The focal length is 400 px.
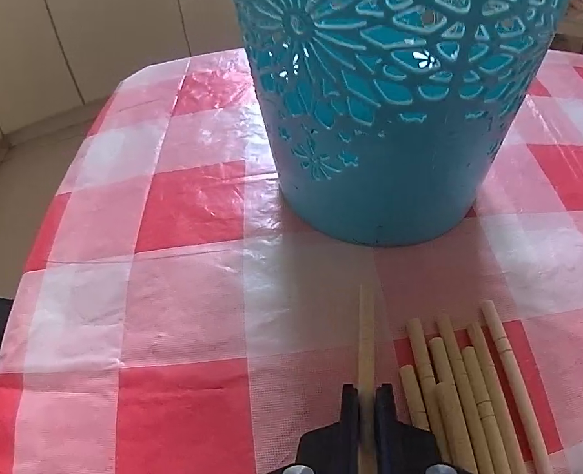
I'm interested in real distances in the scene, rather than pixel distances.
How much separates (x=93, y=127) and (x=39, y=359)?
0.18m

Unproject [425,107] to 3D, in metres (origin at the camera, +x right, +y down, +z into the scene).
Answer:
(0.038, -0.039, 0.108)

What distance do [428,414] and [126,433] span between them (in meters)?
0.11

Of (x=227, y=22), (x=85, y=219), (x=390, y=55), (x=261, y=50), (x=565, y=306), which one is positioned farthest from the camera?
(x=227, y=22)

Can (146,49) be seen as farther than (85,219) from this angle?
Yes

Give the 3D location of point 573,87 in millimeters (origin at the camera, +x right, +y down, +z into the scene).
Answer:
(222, -135, 251)

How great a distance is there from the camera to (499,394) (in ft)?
0.40

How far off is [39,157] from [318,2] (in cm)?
128.2

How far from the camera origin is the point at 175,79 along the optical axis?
0.951 ft

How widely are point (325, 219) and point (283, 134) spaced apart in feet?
0.14

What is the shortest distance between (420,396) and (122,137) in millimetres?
238

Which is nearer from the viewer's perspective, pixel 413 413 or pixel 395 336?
pixel 413 413

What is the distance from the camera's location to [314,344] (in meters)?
0.15

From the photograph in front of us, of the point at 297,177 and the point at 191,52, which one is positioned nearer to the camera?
the point at 297,177

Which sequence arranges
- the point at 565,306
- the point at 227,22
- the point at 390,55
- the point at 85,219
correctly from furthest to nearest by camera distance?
the point at 227,22
the point at 85,219
the point at 565,306
the point at 390,55

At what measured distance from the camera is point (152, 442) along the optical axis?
0.13 metres

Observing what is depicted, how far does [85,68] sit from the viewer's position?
978 millimetres

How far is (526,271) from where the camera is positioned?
155 millimetres

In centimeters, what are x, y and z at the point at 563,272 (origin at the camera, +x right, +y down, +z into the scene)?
(12.4, 1.3, 15.2)

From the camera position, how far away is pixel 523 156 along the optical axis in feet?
0.67

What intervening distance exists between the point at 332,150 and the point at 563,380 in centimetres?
12.5

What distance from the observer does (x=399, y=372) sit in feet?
0.44

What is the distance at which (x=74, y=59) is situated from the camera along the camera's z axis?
3.097 feet
